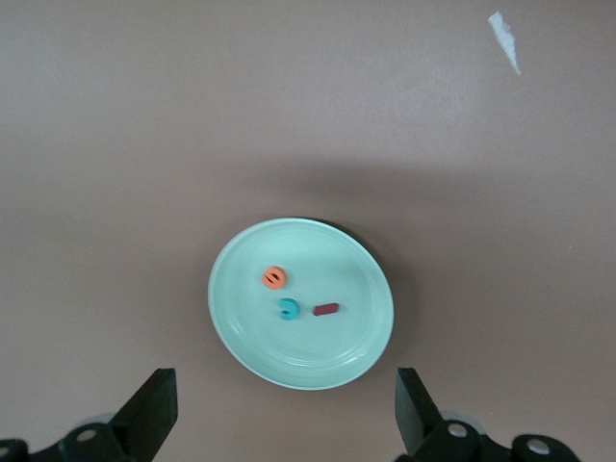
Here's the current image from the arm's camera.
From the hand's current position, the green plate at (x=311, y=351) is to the right.
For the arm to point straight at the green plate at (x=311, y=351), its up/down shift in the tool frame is 4 in down.
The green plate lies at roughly 17 in from the camera.
